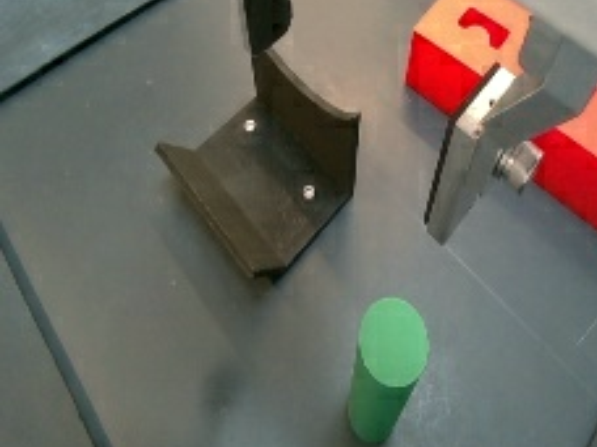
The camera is 284 mm above the tabletop.
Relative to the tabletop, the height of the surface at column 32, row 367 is 19 mm.
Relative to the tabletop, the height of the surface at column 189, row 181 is 35 mm.
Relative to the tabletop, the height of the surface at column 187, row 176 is 35 mm.
